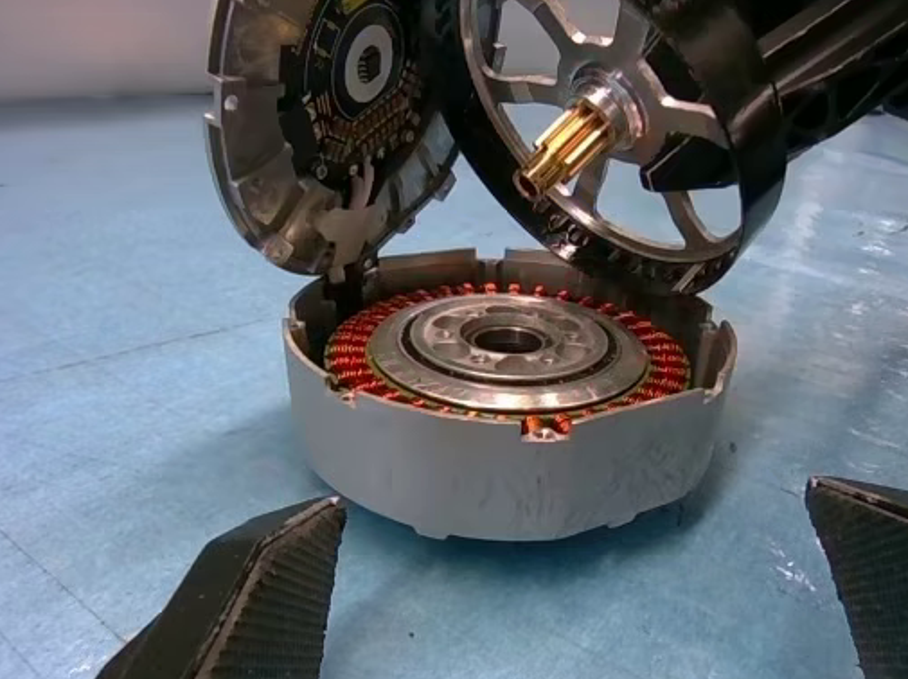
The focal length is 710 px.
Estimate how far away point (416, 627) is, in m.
0.115
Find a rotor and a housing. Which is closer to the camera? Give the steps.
Rotor: at (606, 133), depth ~ 13.7 cm
Housing: at (509, 451), depth ~ 10.9 cm
Compare the depths: 10.9 < 13.7
Closer: housing
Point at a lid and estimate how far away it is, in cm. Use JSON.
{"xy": [319, 114], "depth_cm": 13.4}
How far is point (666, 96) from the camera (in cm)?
12.8
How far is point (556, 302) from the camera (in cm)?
16.9
